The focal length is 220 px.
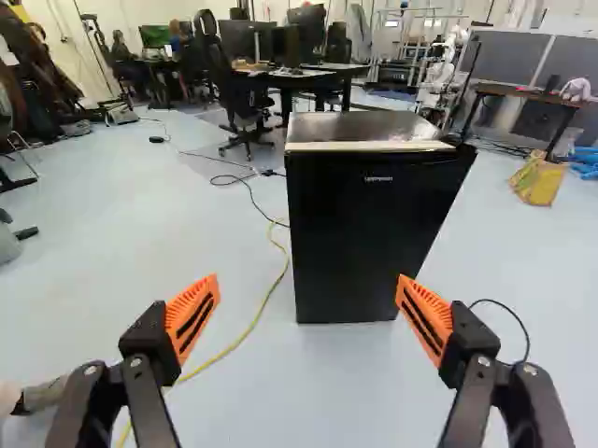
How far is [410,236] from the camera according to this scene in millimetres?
683

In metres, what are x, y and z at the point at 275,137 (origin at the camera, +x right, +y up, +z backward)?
(-0.457, 1.299, -3.050)

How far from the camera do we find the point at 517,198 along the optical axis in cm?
186.1

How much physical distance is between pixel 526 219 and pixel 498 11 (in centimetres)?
620.0

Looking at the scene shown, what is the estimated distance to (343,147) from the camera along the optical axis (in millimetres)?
551

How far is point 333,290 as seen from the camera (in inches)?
33.53

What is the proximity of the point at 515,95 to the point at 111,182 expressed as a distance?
13.377ft

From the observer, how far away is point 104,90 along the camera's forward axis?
467.3 centimetres

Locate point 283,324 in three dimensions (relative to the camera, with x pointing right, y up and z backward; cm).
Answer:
(-11.3, -41.3, -100.4)

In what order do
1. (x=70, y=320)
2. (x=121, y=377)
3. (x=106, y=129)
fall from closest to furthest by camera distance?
(x=121, y=377)
(x=70, y=320)
(x=106, y=129)

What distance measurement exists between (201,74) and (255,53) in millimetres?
1845

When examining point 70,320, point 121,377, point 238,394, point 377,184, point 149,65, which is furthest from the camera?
point 149,65

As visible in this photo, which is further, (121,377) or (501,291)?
(501,291)

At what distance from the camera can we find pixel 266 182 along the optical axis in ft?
6.680

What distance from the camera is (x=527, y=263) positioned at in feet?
4.272

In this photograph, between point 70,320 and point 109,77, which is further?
point 109,77

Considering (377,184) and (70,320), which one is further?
(70,320)

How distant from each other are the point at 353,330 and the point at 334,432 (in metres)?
0.360

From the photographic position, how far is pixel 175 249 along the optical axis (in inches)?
54.22

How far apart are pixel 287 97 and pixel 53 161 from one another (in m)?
3.046

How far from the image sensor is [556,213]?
5.569ft

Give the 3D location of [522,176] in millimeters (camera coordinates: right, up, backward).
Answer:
(1853, 483, -1901)

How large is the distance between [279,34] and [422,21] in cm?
479.7
